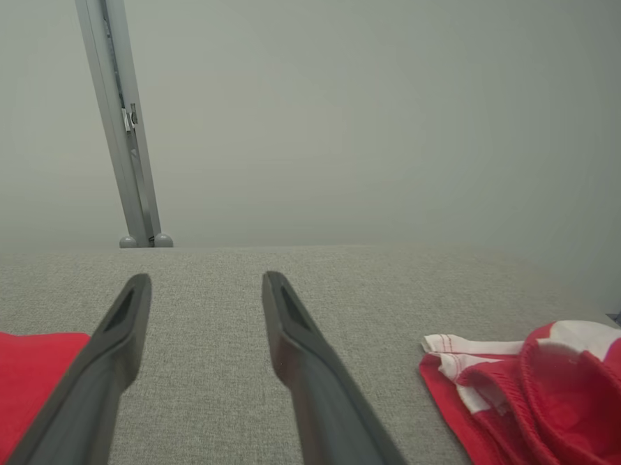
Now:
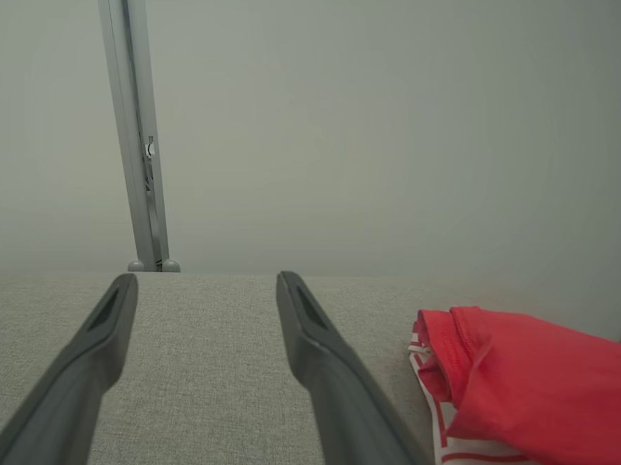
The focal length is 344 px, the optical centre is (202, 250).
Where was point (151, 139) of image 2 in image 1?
[133, 107]
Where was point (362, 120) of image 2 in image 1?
[357, 76]
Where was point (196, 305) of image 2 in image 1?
[179, 282]
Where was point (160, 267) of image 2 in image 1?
[152, 242]
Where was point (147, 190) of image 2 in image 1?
[134, 163]
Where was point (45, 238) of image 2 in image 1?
[33, 217]
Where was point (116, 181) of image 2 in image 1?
[100, 155]
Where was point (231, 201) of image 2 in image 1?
[221, 170]
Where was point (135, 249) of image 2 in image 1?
[125, 225]
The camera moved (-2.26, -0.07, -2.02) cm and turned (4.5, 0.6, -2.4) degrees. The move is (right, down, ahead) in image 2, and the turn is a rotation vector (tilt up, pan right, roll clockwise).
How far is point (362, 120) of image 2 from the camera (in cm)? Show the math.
In image 1: (357, 76)
Lens distortion: small
Corrected for the turn = (357, 76) rotated by (-4.5, -0.6, 2.4) degrees = (354, 116)
Disparity in x = 354 - 362 = -8 px, too small to triangulate
Estimated depth ≈ 59.2 cm
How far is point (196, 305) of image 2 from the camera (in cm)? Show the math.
In image 1: (179, 282)
Lens distortion: small
Corrected for the turn = (179, 282) rotated by (-4.5, -0.6, 2.4) degrees = (173, 308)
Disparity in x = 173 - 196 = -23 px
Pixels from centre = 173 - 202 = -29 px
Depth = (focal length · move right - pixels from centre · move ahead) / disparity = (344 · (-2.26) - (-29) · (-2.02)) / (-23) = (-777.44 - 58.58) / (-23) = -836.02 / (-23) = 36.3 cm
